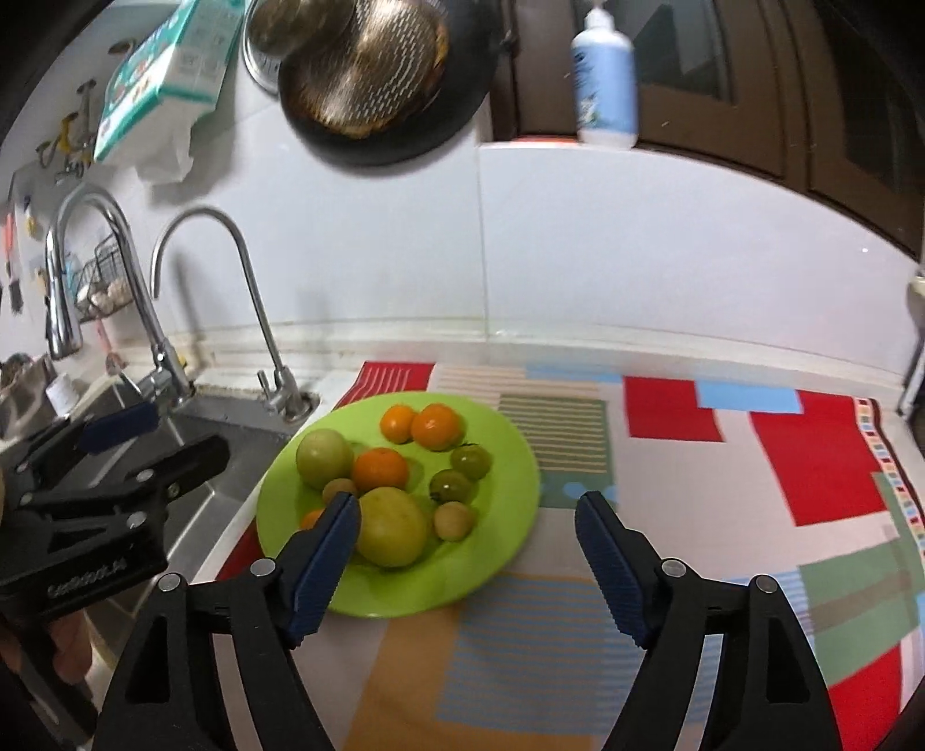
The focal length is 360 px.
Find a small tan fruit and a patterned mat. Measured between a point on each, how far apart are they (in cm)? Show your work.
Small tan fruit: at (455, 520), depth ≈ 21.8 cm
Patterned mat: at (723, 463), depth ≈ 25.8 cm
Difference across the image ≈ 23.9 cm
Depth difference = 25.8 − 21.8 = 4.0 cm
Total distance = √(difference across the image² + depth difference²) = √(23.9² + 4.0²) = 24.2 cm
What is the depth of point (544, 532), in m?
0.230
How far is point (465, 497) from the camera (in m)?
0.243
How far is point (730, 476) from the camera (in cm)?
24.4
